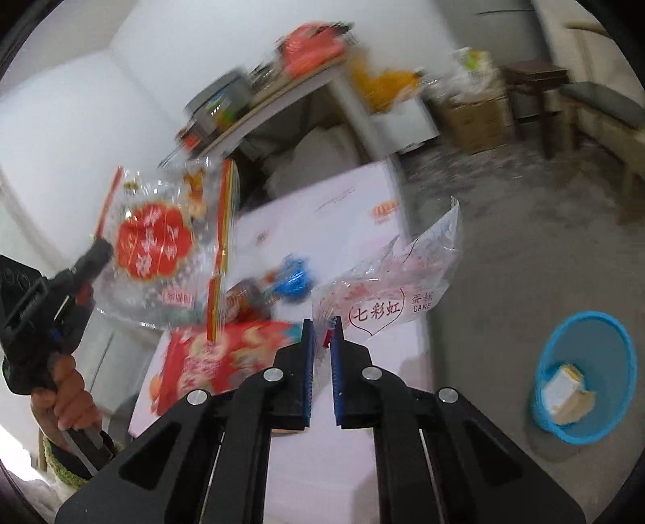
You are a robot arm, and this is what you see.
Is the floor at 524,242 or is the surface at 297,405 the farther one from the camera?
The floor at 524,242 is further away.
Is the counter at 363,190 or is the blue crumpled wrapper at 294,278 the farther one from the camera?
The counter is further away.
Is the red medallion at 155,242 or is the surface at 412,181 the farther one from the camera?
The surface at 412,181 is further away.
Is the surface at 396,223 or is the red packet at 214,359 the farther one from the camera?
The surface at 396,223 is further away.
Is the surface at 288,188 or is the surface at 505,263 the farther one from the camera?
The surface at 288,188 is further away.
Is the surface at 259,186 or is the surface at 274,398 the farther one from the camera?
The surface at 259,186 is further away.
